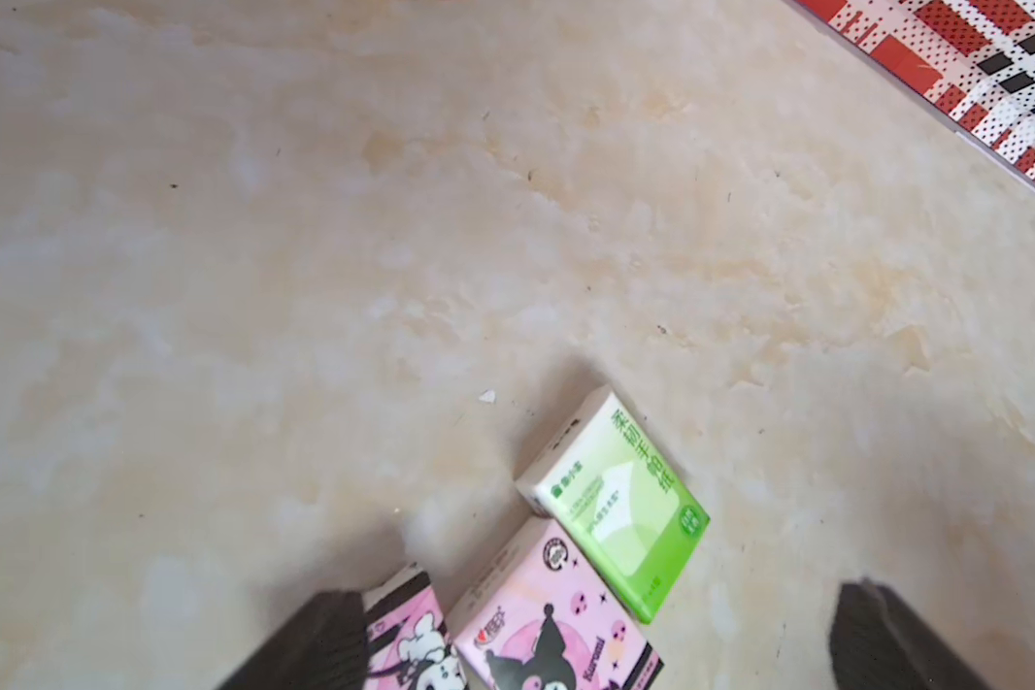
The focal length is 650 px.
Do you know how wide the green-and-white pack near x=604, y=482 is in inches?
about 2.0 inches
The green-and-white pack near x=604, y=482, length end to end in inches?
about 3.0 inches
